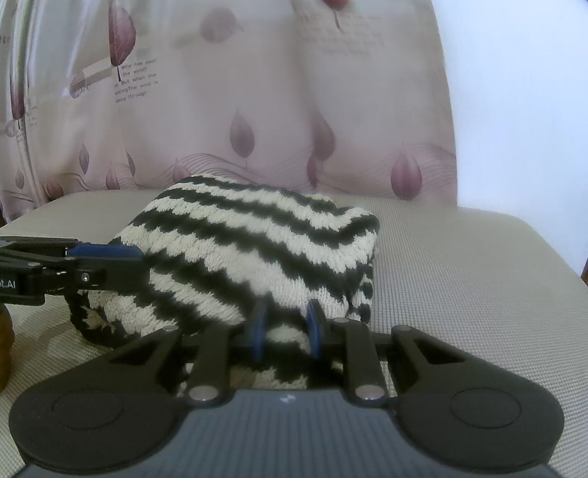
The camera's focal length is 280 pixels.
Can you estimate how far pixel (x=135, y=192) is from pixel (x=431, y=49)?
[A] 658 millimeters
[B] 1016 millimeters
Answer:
A
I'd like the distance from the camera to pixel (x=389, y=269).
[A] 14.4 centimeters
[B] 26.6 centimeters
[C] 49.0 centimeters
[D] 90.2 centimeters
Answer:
B
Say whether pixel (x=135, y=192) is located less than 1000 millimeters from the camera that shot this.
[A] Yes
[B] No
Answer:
A
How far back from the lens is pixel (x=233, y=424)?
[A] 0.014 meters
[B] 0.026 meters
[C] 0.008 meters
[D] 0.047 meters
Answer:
D
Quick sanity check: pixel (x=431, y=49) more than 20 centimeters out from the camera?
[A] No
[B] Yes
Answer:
B
